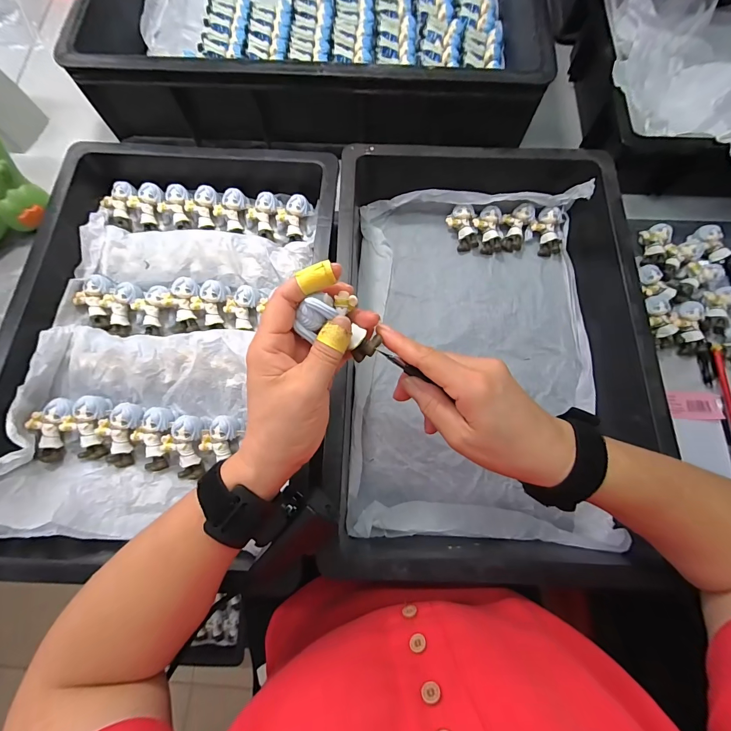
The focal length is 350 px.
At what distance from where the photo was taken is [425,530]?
1.105 ft

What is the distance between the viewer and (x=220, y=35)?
0.512 metres

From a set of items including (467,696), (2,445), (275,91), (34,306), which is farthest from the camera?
(275,91)

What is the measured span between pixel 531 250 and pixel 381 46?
368 mm

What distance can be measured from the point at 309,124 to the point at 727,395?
1.969ft

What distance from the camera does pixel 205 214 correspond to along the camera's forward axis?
427 mm

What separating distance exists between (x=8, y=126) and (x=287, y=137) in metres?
0.408

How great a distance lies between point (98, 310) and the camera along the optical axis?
39.5cm

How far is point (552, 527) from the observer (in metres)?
0.342

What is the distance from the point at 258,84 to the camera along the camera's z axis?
0.426m

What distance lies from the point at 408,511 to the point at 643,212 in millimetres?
526

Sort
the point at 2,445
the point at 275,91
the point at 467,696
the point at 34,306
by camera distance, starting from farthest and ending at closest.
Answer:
the point at 275,91
the point at 34,306
the point at 2,445
the point at 467,696

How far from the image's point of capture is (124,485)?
0.346 meters

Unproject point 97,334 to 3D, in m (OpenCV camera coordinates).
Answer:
(-0.288, -0.034, 0.374)

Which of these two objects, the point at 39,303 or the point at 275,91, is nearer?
the point at 39,303

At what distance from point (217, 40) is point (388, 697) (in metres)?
0.773

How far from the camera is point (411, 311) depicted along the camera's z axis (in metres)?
0.438

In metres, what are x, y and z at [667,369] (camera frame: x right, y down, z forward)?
(0.365, 0.005, 0.421)

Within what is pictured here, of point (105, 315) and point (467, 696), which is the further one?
point (105, 315)

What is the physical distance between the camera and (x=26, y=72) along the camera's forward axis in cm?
57.3

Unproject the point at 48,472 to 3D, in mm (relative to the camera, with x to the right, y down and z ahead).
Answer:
(-326, 110, 358)

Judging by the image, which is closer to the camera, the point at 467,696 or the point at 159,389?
the point at 467,696

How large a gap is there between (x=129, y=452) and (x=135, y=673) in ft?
0.648
